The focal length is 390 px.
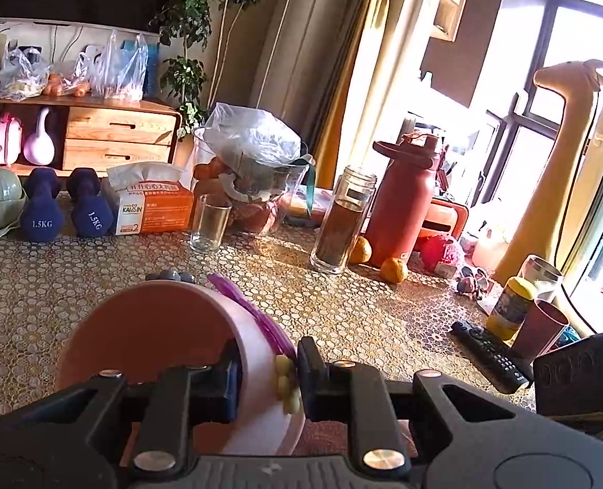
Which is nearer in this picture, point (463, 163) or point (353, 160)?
point (353, 160)

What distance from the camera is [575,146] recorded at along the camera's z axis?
949mm

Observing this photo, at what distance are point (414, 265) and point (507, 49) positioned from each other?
2.39m

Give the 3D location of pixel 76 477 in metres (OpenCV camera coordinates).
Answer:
(-0.036, 0.038, 0.048)

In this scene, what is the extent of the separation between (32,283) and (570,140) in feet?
4.35

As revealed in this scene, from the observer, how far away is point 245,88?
190.4 centimetres

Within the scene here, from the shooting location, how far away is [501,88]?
243.7 cm

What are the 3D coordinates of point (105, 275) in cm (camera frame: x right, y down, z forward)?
(-24.6, 3.9, 44.8)

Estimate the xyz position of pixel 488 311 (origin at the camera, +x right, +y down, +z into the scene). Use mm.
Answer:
(375, 130, 710)

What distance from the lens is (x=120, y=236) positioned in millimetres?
542

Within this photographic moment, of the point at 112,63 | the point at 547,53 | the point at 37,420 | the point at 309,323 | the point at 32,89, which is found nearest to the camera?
the point at 37,420

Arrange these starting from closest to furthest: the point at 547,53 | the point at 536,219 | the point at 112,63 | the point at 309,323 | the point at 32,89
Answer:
the point at 309,323, the point at 536,219, the point at 32,89, the point at 112,63, the point at 547,53

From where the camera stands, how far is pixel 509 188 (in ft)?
9.33

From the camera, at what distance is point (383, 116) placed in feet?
6.06

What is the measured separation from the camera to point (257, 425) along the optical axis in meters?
0.12

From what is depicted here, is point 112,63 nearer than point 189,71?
Yes

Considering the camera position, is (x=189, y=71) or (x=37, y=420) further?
(x=189, y=71)

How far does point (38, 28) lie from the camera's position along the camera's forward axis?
1325 mm

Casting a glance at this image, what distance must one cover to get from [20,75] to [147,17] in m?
0.67

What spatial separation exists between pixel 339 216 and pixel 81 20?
163.6cm

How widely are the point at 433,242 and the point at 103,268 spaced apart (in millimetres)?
645

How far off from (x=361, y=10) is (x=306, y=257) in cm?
142.7

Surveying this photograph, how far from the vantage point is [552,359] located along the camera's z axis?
0.684 feet
